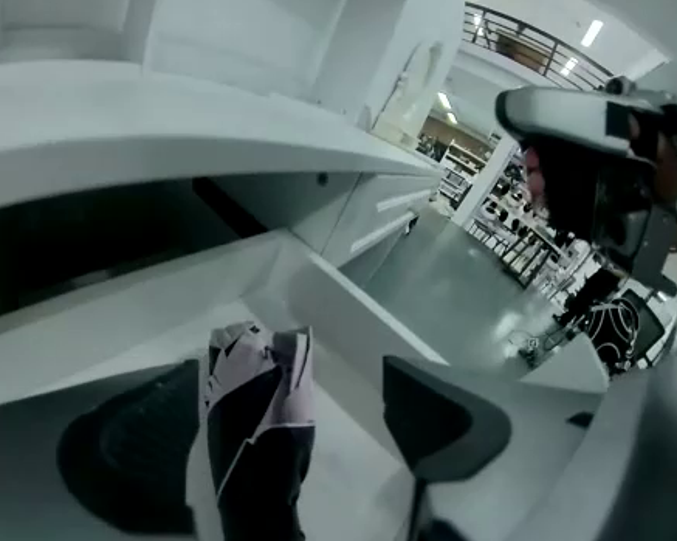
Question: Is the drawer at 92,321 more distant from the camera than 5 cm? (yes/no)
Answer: Yes.

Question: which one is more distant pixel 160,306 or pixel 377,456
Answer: Pixel 377,456.

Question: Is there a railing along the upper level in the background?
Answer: Yes, there is.

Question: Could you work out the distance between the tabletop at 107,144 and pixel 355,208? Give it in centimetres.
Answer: 23.5 cm.

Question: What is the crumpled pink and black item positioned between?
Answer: It is positioned between the two dark jaws of the gripper.

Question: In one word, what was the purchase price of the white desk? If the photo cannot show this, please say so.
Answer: Unknown

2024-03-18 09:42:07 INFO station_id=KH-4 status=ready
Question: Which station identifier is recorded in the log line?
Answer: The recorded station identifier is KH-4.

